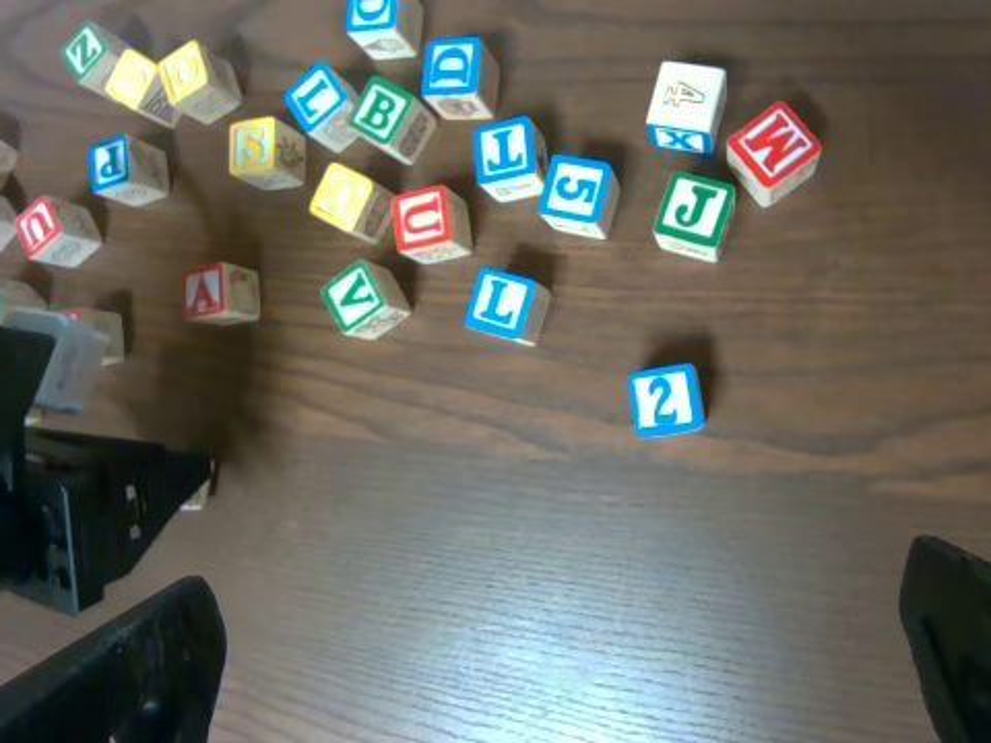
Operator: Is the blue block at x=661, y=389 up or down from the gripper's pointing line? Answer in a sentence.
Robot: To aim directly at the blue block at x=661, y=389, the end effector must shift, in its own frame, down.
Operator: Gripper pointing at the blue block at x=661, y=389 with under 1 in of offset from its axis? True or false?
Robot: false
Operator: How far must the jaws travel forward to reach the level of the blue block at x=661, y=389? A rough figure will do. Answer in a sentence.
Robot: Counting only the direction the gripper points, the blue block at x=661, y=389 is ahead of the jaw tips by 20 cm.
